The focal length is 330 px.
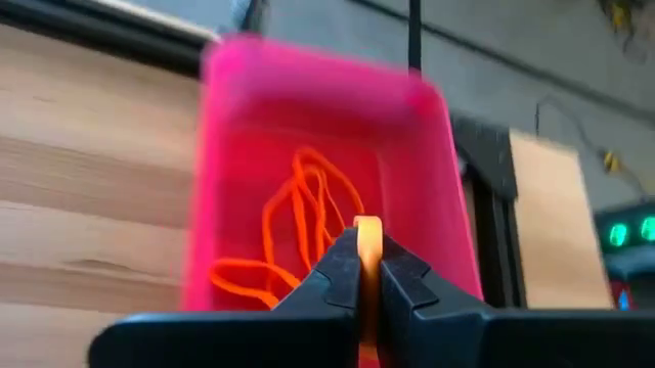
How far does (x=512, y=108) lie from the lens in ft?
5.719

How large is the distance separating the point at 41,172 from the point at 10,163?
13 mm

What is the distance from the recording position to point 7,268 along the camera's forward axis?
147mm

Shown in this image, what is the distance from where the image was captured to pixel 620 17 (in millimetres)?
2669

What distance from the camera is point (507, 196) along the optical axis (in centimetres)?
23.9

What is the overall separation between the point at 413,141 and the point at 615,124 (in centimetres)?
255.4

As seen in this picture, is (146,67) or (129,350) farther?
(146,67)

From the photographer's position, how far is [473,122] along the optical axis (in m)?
0.257

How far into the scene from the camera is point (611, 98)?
7.112 feet

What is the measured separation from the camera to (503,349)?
35 millimetres

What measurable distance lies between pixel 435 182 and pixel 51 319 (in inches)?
7.71

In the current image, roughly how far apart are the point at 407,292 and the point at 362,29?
166.9cm

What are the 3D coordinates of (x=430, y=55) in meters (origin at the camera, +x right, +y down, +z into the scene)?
(0.482, -0.648, 1.660)

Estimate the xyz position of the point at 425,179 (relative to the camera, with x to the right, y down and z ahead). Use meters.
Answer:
(0.053, -0.003, 0.193)

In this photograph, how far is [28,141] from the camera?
0.547 ft

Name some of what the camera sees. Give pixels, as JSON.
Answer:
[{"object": "orange rubber band", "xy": [367, 237]}]

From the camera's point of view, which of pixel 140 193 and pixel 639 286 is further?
pixel 639 286

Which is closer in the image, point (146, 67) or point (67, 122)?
point (67, 122)
